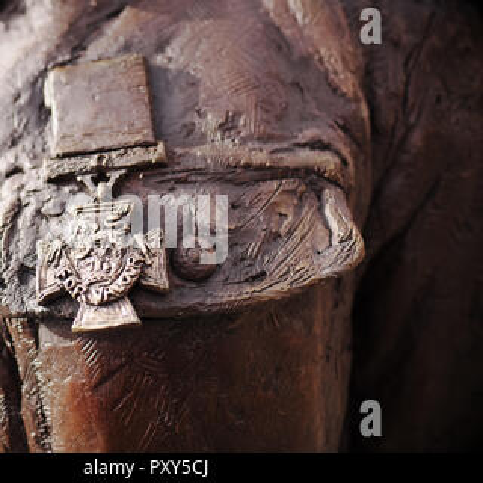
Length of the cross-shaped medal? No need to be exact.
4 inches
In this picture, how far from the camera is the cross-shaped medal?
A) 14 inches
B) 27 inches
A)
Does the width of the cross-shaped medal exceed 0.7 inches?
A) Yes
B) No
A)
